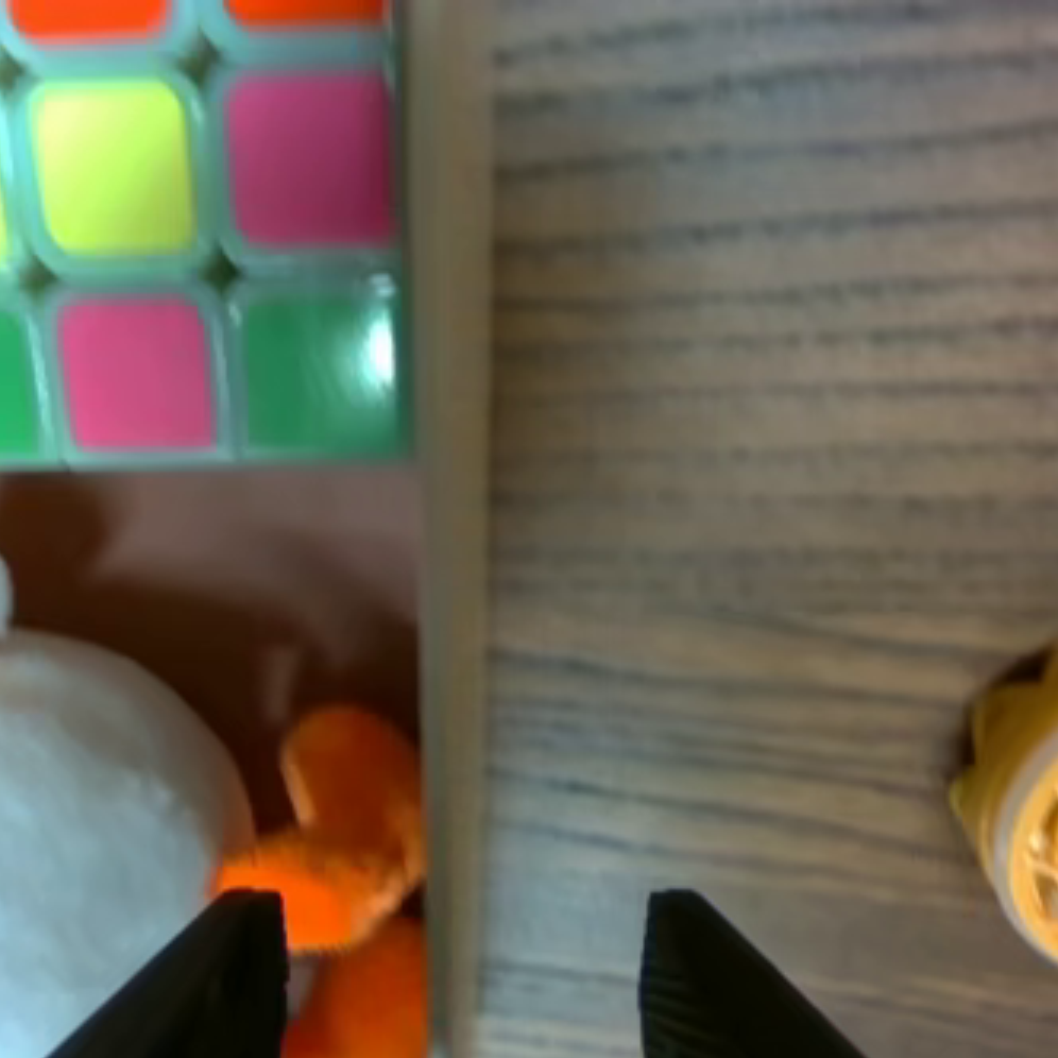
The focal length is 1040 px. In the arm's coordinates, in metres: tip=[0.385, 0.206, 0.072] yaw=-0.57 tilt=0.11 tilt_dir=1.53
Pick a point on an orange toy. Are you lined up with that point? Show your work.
Orange toy: at (342, 862)
Spot straight below the gripper: (472, 638)
Offset right in the image ≈ -0.017 m
Offset up in the image ≈ -0.023 m
Image right, in the arm's axes = (cos(yaw), sin(yaw)) = (cos(-0.57), sin(-0.57)) = (0.842, -0.540)
Image up, in the arm's axes = (-sin(yaw), cos(yaw)) = (0.540, 0.842)
Move = offset right × image right + offset up × image up = -0.017 × (0.842, -0.540) + (-0.023) × (0.540, 0.842) = (-0.027, -0.010) m
New position = tip + move = (0.385, 0.206) + (-0.027, -0.010) = (0.358, 0.196) m
Length of the move = √((-0.027)² + (-0.010)²) = 0.029 m
Lined up (within 0.02 m)? 0.029 ≥ 0.02, so no
